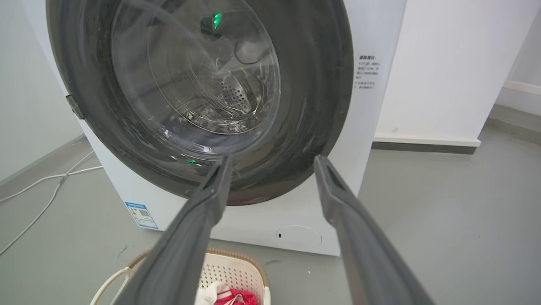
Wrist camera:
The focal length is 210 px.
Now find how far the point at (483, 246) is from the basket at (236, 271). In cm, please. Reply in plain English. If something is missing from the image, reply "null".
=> Measured in 3D, the distance from the basket at (236, 271) to the point at (483, 246) is 67.6 cm.
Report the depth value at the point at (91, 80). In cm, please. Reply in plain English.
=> From the viewpoint of this photo, the point at (91, 80) is 36.7 cm away.
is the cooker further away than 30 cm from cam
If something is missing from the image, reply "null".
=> null
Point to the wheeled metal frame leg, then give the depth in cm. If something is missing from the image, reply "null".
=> null
